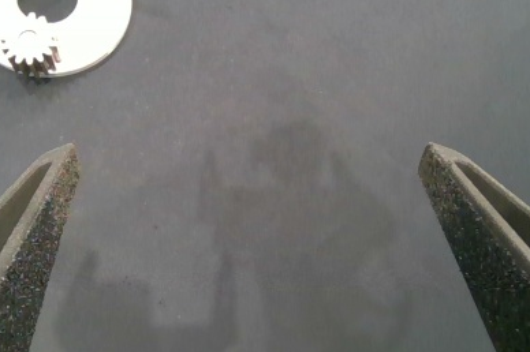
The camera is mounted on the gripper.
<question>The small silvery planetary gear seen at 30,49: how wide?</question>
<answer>~4.2 centimetres</answer>
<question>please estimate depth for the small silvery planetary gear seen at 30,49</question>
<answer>~34.4 centimetres</answer>
